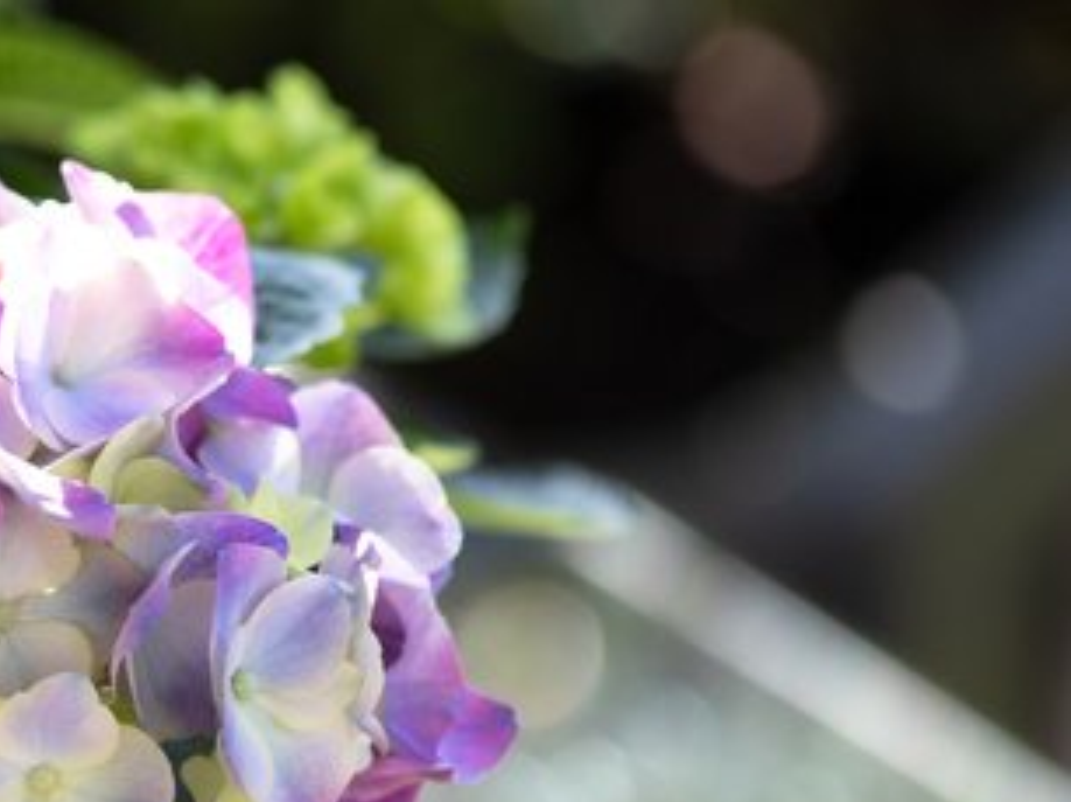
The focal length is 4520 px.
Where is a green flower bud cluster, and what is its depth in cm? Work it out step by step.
Pixel: (299, 187)
Opposite edges: (134, 99), (467, 274)
Apparent size = √((467 - 134)² + (274 - 99)²) = 376 px
Physical size ≈ 6.3 cm
Distance = focal length × physical size / apparent size = 4520 × 6.3 / 376 = 75.7 cm
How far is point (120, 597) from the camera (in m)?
0.59
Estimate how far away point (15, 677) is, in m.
0.58
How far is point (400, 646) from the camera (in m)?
0.61
